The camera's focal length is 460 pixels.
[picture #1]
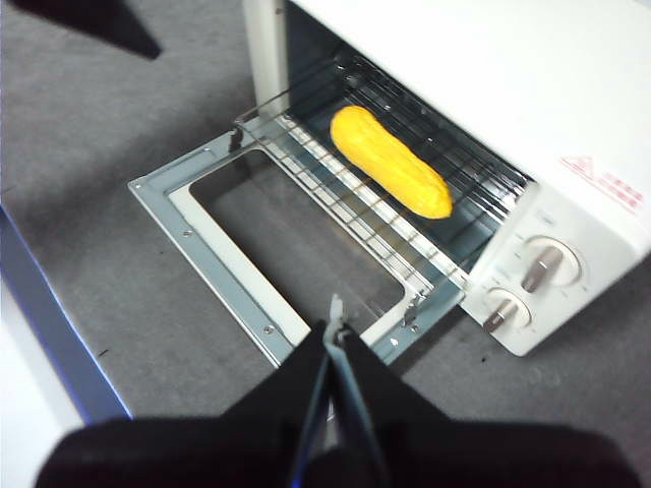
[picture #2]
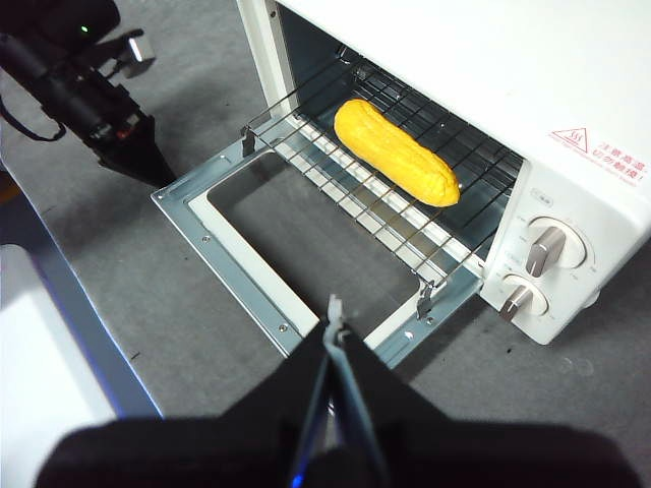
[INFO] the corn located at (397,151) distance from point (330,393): 285 millimetres
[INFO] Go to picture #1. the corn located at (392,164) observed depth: 377 millimetres
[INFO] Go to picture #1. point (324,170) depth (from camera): 475 millimetres
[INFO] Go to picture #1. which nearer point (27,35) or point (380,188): point (380,188)
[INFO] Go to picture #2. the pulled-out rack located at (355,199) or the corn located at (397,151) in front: the corn
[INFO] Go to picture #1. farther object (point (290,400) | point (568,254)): point (568,254)
